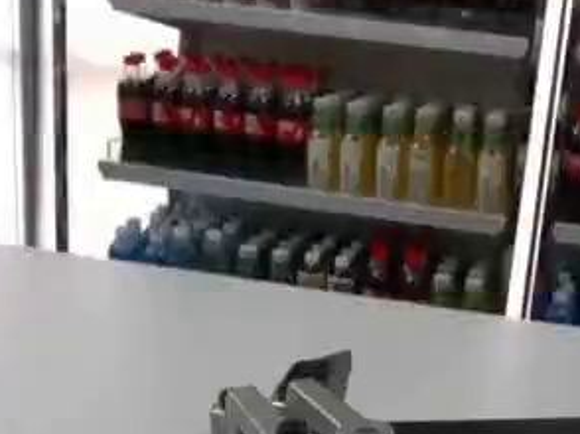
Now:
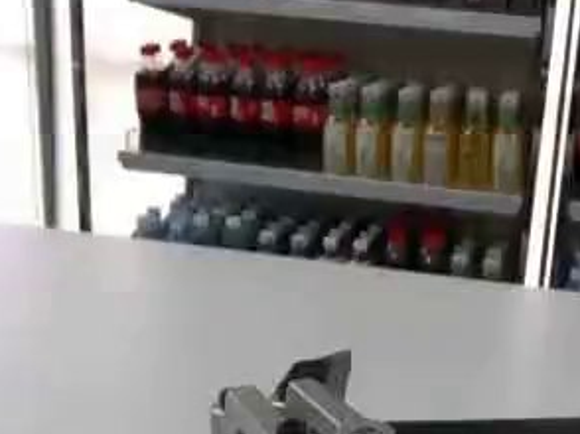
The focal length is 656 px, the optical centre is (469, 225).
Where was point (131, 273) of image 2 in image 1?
[91, 295]
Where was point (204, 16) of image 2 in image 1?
[190, 28]
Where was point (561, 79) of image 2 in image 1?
[547, 100]
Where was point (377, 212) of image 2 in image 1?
[359, 228]
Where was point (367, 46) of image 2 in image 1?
[355, 61]
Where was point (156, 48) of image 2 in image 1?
[141, 58]
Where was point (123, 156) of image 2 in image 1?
[103, 166]
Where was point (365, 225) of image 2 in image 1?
[347, 242]
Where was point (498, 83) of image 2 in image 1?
[484, 102]
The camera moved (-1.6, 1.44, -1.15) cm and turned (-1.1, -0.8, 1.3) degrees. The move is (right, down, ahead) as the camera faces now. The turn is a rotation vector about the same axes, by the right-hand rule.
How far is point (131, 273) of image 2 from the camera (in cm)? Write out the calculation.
Match in image 1: (91, 295)
Lens distortion: small
With the camera's turn undone = (91, 295) rotated by (1.1, 0.8, -1.3) degrees = (105, 290)
Disparity in x = 105 - 131 = -26 px
Pixels from centre = 105 - 469 = -364 px
Depth = (focal length * move right - pixels from centre * move ahead) / disparity = (656 * (-1.6) - (-364) * (-1.15)) / (-26) = (-1049.6 - 418.6) / (-26) = -1468.2 / (-26) = 56.5 cm
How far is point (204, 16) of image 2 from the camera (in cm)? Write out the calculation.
Match in image 1: (190, 28)
Lens distortion: small
With the camera's turn undone = (190, 28) rotated by (1.1, 0.8, -1.3) degrees = (195, 22)
Disparity in x = 195 - 204 = -9 px, too small to triangulate
Depth: about 167.1 cm
